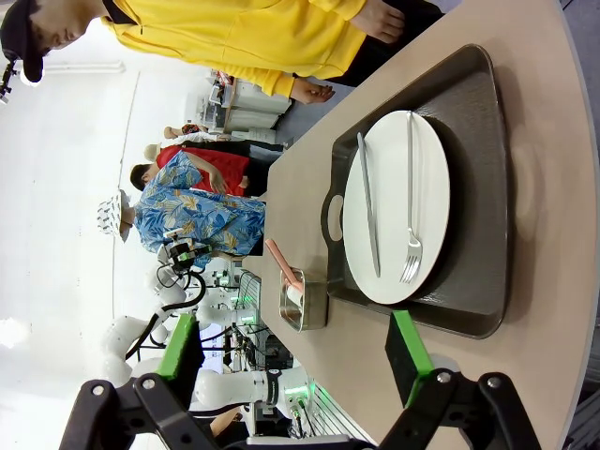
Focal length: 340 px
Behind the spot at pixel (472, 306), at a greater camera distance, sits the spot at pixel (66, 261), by 11.9 feet.
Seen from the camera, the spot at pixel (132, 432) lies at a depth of 0.3 feet.
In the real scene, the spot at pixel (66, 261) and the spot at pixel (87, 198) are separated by 3.1 feet, point to point.
